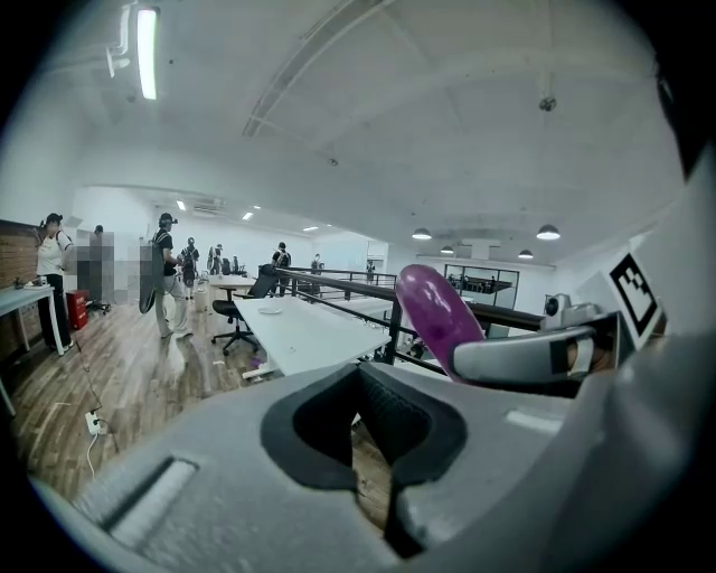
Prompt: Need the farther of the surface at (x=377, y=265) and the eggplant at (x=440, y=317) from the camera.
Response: surface at (x=377, y=265)

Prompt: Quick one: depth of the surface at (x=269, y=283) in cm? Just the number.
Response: 212

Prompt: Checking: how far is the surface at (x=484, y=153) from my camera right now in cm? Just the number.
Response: 233

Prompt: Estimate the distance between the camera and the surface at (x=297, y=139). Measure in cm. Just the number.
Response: 272

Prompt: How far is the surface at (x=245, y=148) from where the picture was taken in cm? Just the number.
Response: 220

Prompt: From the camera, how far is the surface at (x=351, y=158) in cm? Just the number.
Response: 322

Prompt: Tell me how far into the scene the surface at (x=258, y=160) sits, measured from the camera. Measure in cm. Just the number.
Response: 245

